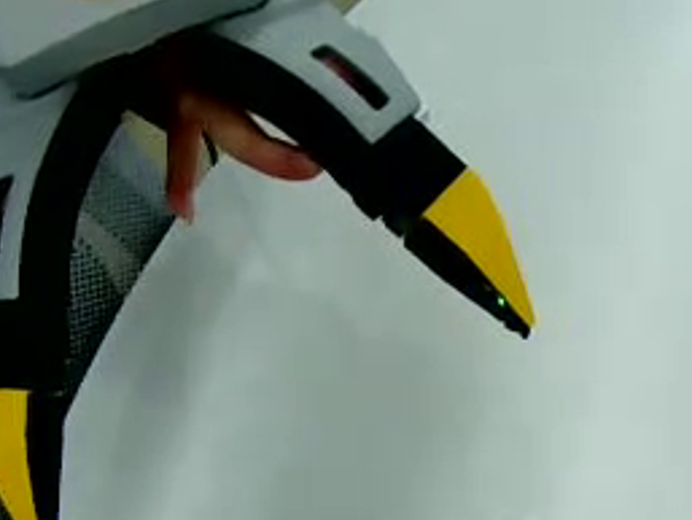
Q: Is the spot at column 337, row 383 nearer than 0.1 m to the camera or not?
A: No
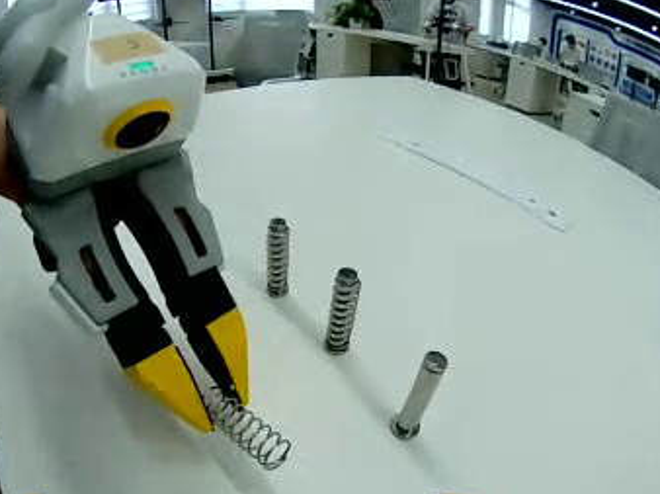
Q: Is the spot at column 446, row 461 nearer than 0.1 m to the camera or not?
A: No
